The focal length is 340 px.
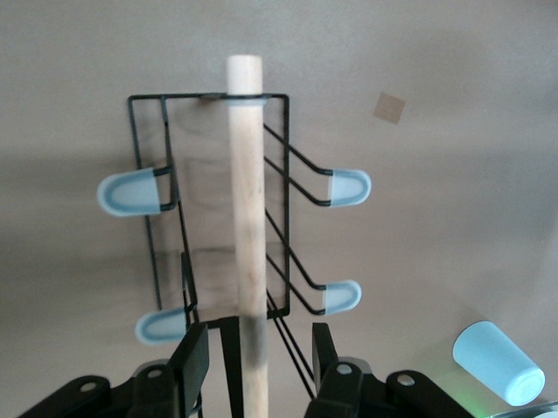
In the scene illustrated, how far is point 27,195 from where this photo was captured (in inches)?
10.84

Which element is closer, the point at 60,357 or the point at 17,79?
the point at 17,79

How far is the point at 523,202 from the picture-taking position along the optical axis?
1.393ft

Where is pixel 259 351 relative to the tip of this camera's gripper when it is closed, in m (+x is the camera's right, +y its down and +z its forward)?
(-0.001, 0.010, 0.011)

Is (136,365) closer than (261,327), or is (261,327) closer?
(261,327)

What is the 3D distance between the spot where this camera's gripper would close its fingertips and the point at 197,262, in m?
0.184

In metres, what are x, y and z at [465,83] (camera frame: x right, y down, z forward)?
(0.192, -0.136, 0.350)

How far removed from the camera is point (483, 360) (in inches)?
17.36

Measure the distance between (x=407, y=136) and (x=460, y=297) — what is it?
242 millimetres

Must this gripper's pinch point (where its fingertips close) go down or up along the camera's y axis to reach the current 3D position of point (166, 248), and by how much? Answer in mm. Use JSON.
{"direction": "up", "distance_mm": 28}

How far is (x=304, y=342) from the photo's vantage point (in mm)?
401

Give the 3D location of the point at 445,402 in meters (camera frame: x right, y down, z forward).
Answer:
(0.047, 0.054, 0.095)

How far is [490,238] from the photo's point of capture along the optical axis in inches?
16.90

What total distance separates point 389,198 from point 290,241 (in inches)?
4.67

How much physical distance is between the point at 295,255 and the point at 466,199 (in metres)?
0.218

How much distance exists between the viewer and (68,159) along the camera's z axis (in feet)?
0.903

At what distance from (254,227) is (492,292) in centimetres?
44.6

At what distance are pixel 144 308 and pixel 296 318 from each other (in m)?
0.164

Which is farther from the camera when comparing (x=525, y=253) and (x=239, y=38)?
(x=525, y=253)

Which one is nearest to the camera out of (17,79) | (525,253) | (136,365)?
(17,79)

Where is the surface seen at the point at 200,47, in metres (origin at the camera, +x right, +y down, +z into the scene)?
(-0.067, -0.136, 0.275)

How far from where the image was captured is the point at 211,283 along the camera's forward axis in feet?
1.129

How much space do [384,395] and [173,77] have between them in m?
0.270

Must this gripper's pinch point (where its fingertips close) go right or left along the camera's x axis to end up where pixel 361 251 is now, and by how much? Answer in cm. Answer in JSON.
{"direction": "right", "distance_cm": 10.0}

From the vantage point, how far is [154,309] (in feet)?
1.106

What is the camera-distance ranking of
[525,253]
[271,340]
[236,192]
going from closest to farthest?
1. [236,192]
2. [271,340]
3. [525,253]

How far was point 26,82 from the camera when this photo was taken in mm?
252
